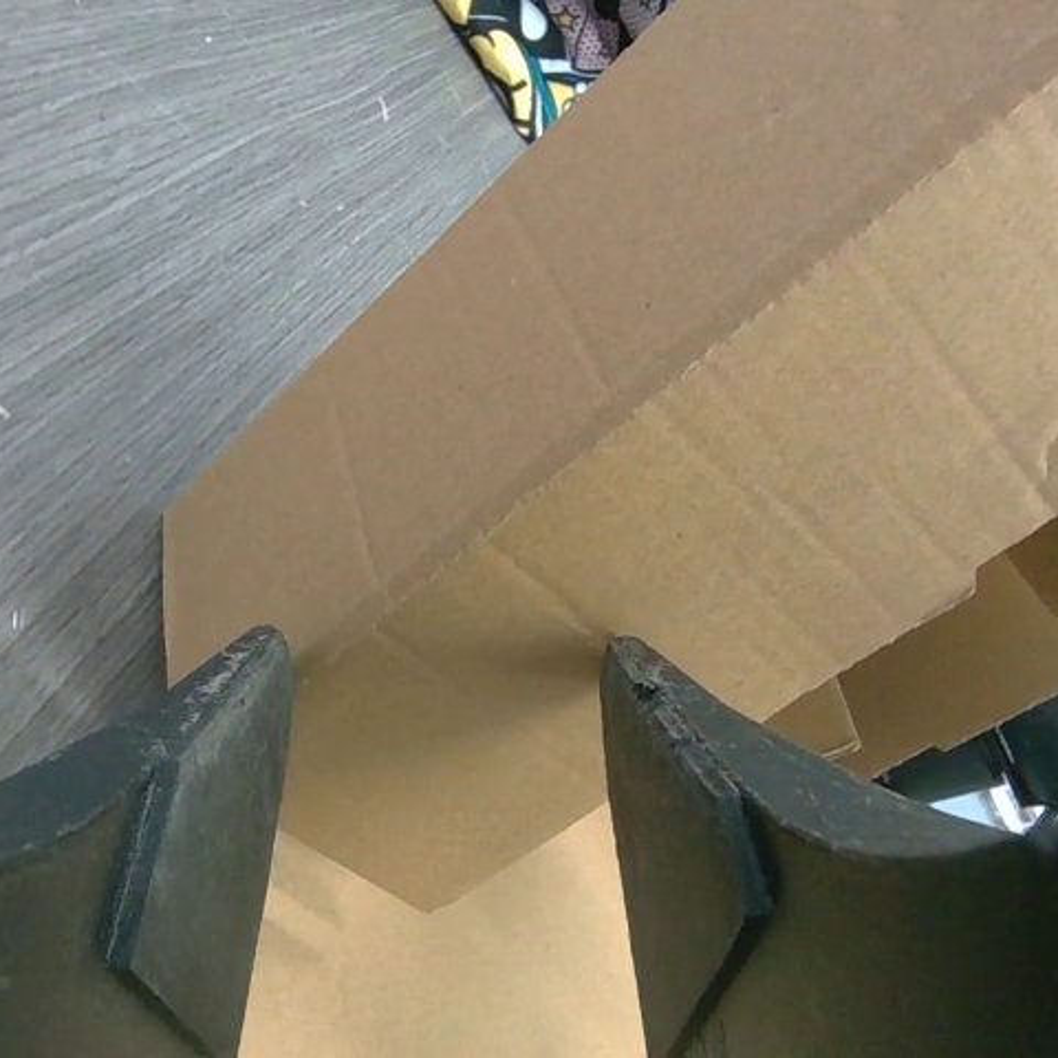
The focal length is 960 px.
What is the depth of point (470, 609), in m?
0.14
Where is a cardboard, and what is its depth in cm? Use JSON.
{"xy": [909, 254], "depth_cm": 11.1}
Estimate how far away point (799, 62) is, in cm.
12.5
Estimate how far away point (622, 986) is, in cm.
27.3
